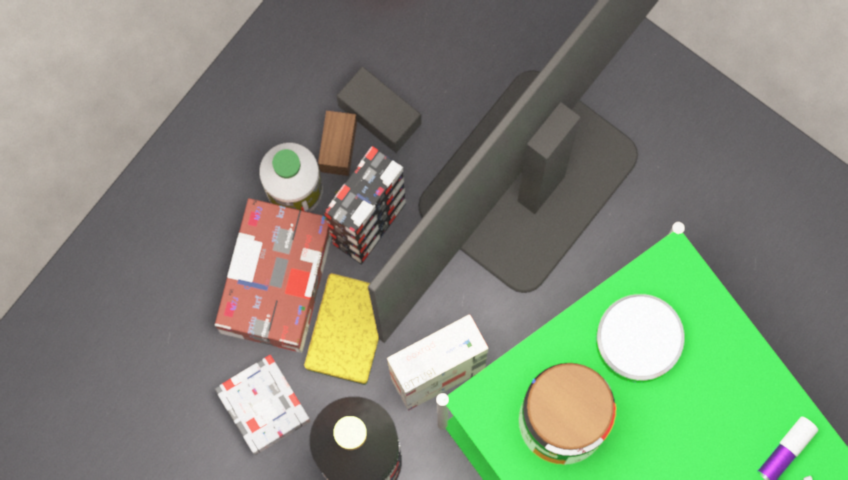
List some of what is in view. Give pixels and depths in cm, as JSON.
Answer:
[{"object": "monitor", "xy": [545, 186], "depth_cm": 220.0}, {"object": "box", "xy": [262, 405], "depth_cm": 224.5}]

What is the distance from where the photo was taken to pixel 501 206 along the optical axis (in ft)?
7.565

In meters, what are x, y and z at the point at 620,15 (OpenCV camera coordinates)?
(0.193, -0.221, 2.014)

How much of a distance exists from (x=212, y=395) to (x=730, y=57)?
1355 millimetres

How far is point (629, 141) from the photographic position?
231.9cm

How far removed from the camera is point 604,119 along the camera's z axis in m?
2.325

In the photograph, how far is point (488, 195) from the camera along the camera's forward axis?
2063mm

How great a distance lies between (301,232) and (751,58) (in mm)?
1290

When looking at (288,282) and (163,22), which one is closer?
(288,282)

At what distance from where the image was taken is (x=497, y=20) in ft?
7.737

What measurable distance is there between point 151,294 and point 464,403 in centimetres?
44.9

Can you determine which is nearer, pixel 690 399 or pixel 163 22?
pixel 690 399

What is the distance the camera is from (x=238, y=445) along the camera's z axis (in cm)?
226.6

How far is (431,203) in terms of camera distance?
7.569 feet

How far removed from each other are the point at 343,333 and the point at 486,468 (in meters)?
0.217

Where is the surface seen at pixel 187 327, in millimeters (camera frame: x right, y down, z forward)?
(-265, 98, 2292)

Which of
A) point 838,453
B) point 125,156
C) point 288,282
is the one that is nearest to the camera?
point 838,453

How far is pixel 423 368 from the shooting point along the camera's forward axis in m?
2.106
